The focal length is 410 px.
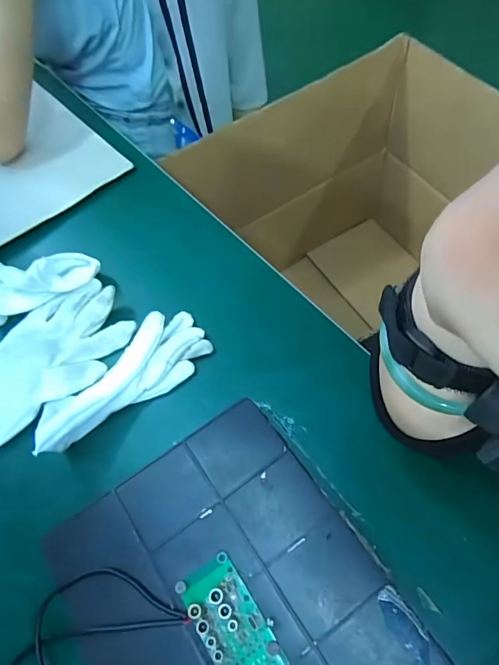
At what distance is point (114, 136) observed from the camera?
1.824ft

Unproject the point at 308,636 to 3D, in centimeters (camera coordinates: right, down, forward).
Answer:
(3.9, 19.8, 24.9)

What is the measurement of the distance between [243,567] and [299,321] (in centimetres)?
21.9

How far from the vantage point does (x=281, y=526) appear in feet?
0.930

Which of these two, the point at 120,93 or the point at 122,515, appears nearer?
the point at 122,515

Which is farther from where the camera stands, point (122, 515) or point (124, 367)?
point (124, 367)

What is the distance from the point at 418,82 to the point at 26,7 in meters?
0.556

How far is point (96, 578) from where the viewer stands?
0.276 m

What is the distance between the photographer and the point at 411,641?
24.2cm

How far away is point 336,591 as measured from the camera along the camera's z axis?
26.0 cm

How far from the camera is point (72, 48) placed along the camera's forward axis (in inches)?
24.59

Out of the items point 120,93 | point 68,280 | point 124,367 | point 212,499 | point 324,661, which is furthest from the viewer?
point 120,93

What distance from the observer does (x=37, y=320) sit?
1.384 ft

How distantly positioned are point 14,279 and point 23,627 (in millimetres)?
304

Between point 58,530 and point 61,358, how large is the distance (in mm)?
151

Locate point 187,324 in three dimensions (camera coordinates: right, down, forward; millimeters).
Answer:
(-58, -5, 400)

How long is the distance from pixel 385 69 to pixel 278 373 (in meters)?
0.575

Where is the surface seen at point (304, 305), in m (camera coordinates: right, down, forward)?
(0.055, -0.023, 0.403)

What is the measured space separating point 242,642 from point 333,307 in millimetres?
700

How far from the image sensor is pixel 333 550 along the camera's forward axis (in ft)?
0.885

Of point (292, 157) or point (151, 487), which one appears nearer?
point (151, 487)

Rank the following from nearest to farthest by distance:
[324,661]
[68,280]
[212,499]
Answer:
[324,661] → [212,499] → [68,280]

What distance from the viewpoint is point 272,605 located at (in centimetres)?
26.0
